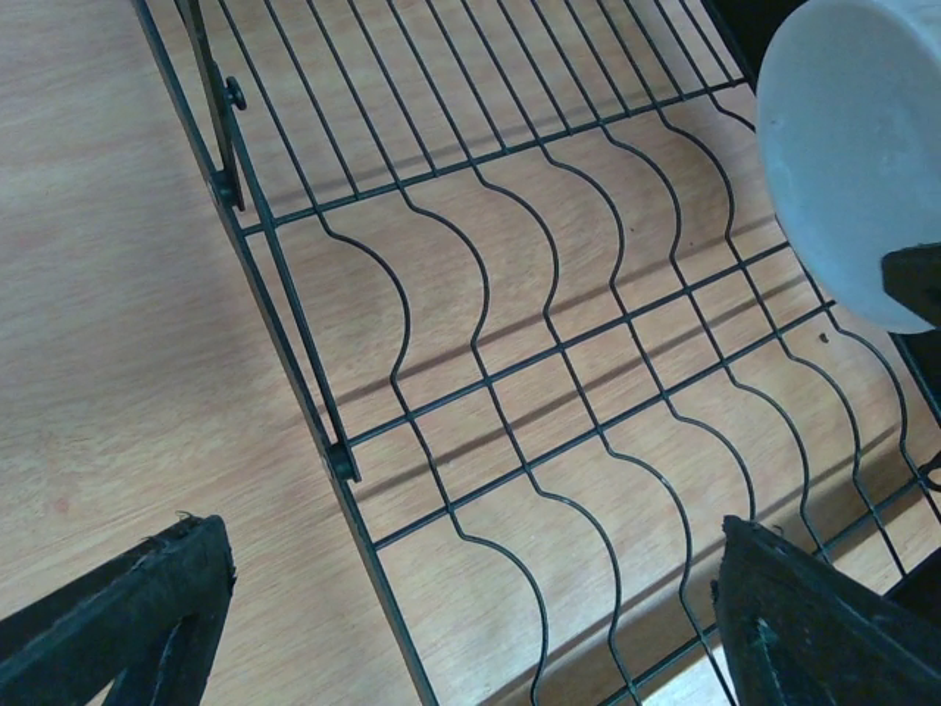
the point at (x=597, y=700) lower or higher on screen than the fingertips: lower
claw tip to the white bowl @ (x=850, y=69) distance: 7 in
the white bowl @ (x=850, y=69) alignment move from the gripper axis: 5 in to the right, then 3 in up
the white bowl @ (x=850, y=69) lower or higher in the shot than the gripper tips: higher
